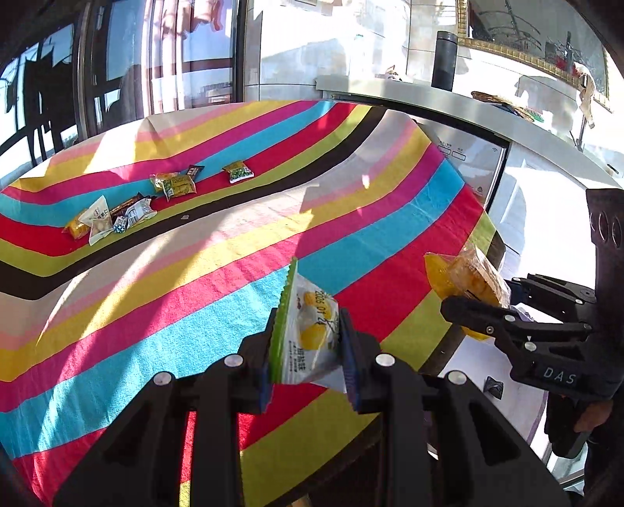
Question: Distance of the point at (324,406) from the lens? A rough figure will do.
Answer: 15 centimeters.

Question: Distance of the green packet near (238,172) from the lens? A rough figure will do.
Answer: 45 centimeters.

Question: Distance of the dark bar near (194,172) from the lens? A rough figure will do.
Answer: 45 centimeters.

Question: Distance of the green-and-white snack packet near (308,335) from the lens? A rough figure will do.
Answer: 9 centimeters.

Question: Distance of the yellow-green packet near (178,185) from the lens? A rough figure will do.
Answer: 39 centimeters.

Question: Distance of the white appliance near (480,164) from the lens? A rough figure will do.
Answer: 38 centimeters.

